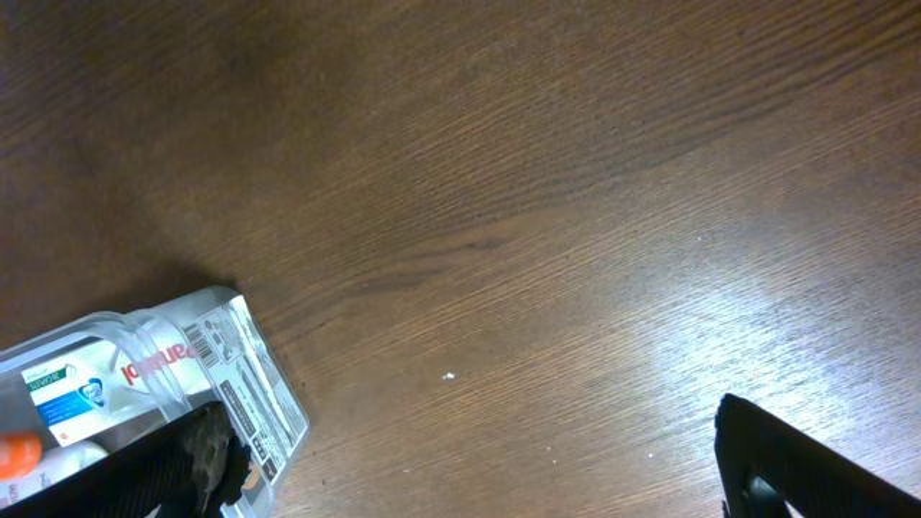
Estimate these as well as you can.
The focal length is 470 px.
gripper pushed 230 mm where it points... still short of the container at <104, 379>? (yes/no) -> No
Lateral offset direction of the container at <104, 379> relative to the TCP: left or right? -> Left
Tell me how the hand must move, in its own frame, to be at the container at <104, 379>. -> Left: 201 mm; down: 101 mm; forward: 137 mm
